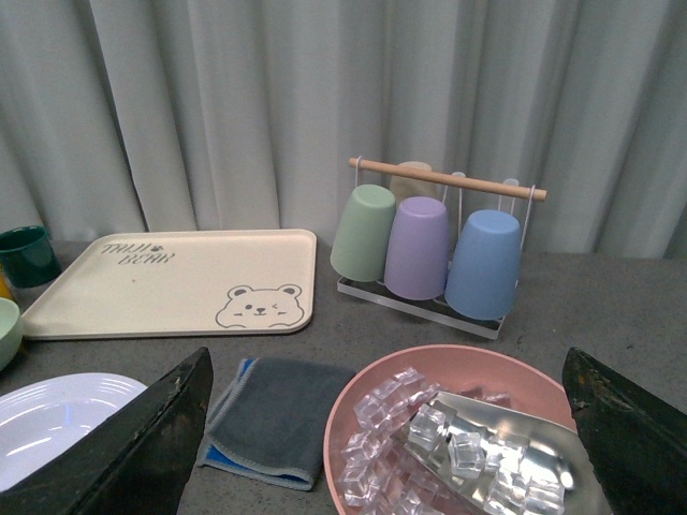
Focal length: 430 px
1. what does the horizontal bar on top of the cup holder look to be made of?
light wood
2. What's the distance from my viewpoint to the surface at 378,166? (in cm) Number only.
58
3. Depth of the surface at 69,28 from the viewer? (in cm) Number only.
58
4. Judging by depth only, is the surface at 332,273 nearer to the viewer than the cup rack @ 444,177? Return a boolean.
False
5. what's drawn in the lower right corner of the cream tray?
a bear face outline
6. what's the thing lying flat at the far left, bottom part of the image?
It's a white plate, partly cut off by the frame edge.
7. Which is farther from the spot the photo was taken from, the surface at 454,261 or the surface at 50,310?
surface at 50,310
